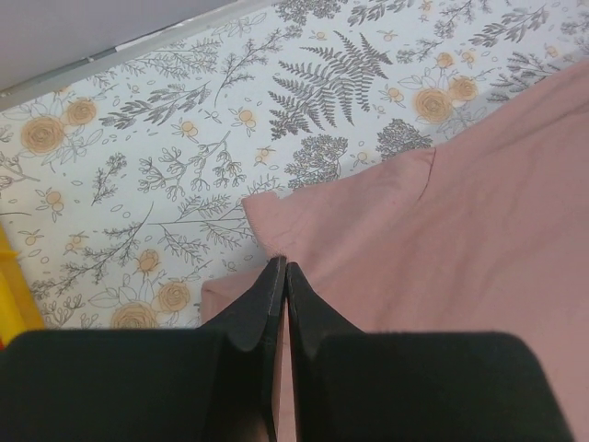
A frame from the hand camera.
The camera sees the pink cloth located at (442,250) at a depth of 31.7 centimeters.
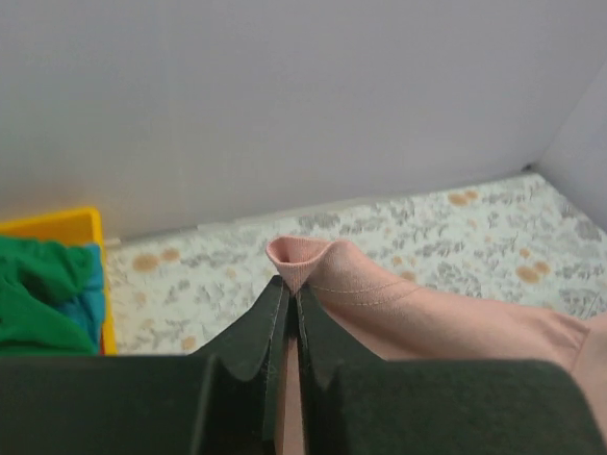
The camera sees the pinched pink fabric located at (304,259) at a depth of 15.2 centimeters.
